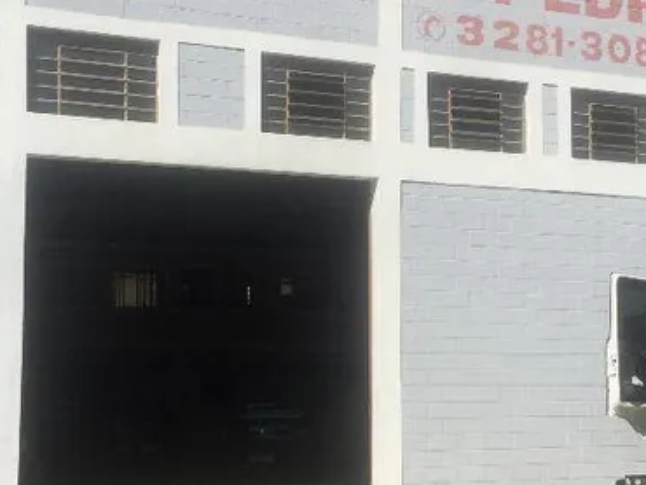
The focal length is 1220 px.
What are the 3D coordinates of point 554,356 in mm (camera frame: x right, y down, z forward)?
(3135, 1547, 16329)

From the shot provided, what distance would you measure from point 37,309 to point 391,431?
43.2 ft

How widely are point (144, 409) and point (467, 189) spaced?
46.2 feet

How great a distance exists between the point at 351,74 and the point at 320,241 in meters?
9.94

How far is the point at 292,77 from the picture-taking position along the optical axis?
15918mm

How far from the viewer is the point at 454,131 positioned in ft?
54.1

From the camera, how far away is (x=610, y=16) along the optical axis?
17.1 m

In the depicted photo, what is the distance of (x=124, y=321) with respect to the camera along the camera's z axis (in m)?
28.1

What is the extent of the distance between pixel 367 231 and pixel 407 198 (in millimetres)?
984

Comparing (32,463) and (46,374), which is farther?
(46,374)

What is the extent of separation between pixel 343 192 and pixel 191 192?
102 inches

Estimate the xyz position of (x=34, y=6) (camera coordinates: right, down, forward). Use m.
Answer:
(-3.32, -2.72, 14.80)

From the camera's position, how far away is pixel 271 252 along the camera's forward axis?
26974 millimetres

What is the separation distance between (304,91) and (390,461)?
4.88 meters

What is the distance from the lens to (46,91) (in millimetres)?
14942

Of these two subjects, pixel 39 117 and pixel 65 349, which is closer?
pixel 39 117

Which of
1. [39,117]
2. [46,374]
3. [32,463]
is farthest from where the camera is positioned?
[46,374]

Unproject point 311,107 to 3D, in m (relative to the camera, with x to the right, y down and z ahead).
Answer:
(-0.13, -1.73, 15.96)

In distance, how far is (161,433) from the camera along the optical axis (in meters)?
27.8

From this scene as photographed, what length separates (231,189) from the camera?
717 inches

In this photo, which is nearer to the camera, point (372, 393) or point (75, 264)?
point (372, 393)

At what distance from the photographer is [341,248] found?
26.1m

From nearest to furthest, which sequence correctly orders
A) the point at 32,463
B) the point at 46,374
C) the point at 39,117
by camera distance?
the point at 39,117 < the point at 32,463 < the point at 46,374
